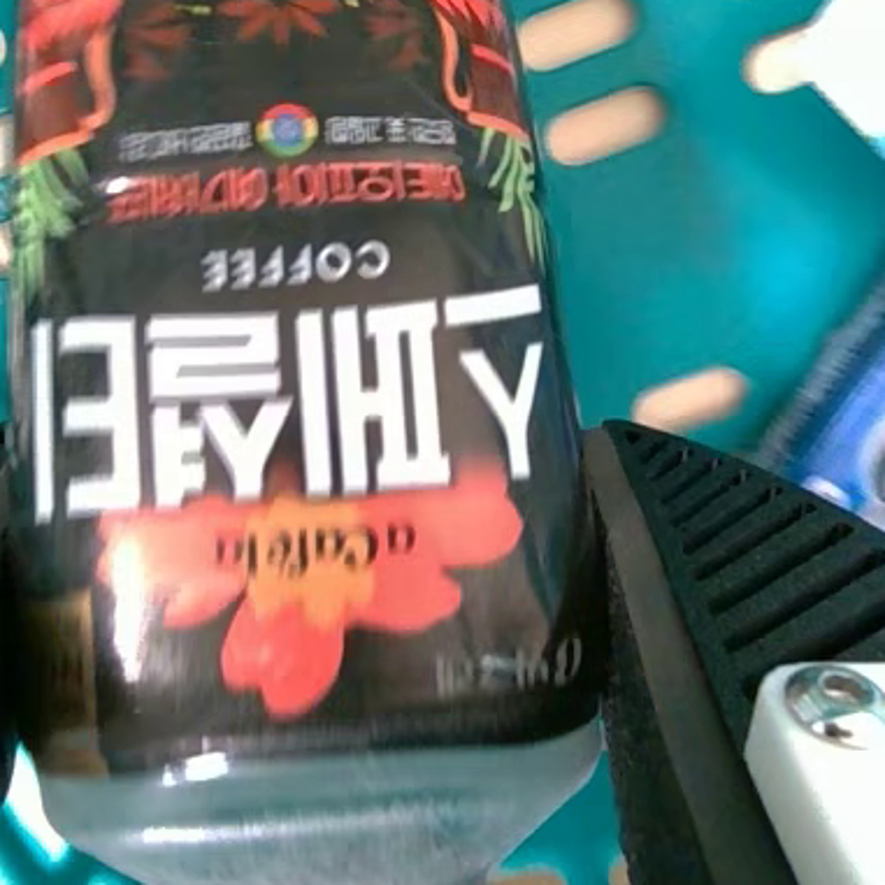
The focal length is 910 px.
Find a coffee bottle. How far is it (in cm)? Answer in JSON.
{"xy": [282, 310], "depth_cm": 8.7}
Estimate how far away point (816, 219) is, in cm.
16.6
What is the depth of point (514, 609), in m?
0.089
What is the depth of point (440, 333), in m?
0.089
